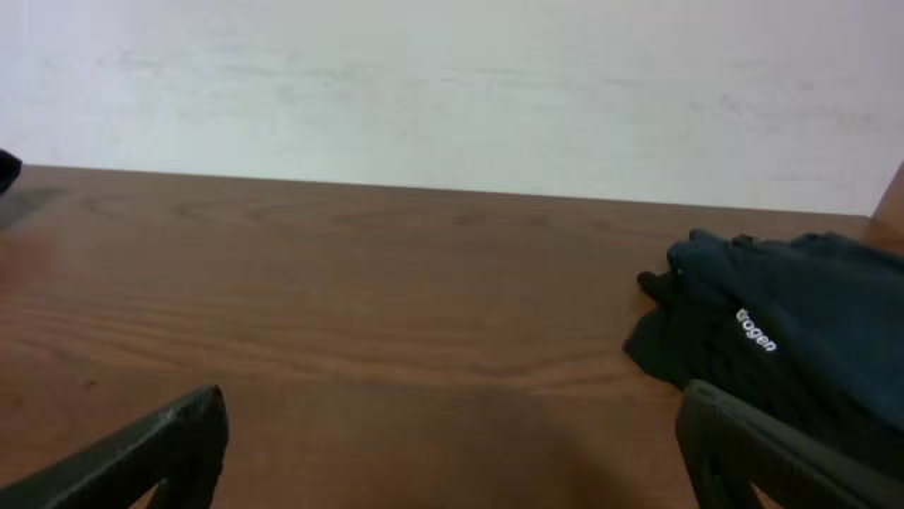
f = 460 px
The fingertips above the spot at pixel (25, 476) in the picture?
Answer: Yes.
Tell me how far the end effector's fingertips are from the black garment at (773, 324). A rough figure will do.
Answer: 32 cm.
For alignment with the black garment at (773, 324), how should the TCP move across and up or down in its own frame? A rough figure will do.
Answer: Right: 23 cm, down: 11 cm.
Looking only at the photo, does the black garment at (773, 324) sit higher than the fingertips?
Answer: Yes.
